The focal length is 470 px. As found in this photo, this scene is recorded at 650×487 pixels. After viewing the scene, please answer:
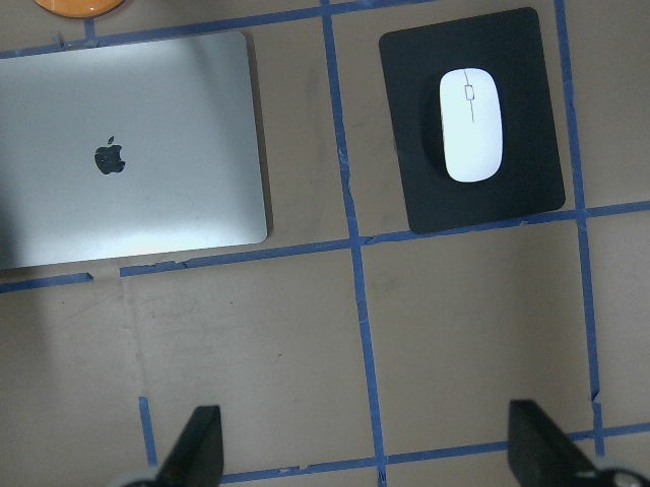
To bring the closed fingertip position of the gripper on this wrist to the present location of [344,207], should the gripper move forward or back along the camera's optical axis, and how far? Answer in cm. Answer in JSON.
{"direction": "forward", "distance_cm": 33.3}

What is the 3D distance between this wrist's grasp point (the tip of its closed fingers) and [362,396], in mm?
364

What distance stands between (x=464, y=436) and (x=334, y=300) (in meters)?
0.204

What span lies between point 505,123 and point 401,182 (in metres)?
0.122

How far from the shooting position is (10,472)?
1.692ft

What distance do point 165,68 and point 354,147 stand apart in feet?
0.688

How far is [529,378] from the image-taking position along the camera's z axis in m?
0.505

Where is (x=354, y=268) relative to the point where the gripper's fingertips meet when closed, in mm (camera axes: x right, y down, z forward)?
(18, -31, 338)

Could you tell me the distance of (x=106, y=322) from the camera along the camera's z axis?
0.503 metres

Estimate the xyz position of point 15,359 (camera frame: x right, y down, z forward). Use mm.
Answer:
(-336, 126, 507)

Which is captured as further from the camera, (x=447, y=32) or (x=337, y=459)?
(x=337, y=459)

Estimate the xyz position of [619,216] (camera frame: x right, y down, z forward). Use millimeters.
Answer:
(305, -28, 492)

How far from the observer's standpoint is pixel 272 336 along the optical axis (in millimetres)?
503

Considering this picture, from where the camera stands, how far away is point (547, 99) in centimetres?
48.4

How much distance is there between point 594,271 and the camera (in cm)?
49.7

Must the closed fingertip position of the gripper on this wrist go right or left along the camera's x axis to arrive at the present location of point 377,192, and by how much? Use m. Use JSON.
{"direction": "right", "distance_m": 0.040}

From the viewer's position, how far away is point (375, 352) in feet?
1.653

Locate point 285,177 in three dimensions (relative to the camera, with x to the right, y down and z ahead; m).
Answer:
(-0.043, -0.069, 0.491)

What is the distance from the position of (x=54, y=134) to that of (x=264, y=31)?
24.1 cm

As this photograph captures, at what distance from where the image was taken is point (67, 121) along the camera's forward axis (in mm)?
484

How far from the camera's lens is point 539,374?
19.86 inches

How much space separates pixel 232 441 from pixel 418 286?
0.262 m

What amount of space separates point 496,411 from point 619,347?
0.147 meters
